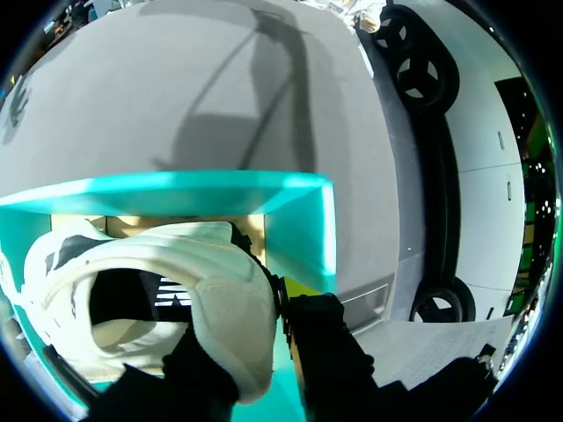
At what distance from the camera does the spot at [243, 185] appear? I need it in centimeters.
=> Looks like 9.2 cm.
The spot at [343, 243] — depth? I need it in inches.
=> I'd estimate 10.8 in.
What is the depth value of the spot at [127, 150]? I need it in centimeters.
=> Estimated at 18.3 cm.
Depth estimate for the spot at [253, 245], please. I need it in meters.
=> Estimated at 0.228 m.
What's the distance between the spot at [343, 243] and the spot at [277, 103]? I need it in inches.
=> approx 9.5 in
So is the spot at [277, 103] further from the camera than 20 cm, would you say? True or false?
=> True.
